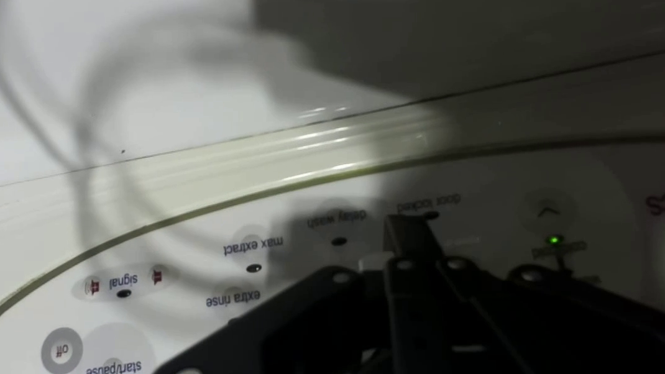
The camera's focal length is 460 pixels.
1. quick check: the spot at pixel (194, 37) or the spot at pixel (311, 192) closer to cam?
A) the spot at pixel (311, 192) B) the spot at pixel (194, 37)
B
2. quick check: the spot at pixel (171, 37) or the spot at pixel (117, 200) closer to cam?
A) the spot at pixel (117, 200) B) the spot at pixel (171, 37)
B
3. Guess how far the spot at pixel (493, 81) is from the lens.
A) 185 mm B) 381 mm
A
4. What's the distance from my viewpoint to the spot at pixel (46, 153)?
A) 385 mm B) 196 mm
B
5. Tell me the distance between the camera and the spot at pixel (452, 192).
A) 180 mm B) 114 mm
A
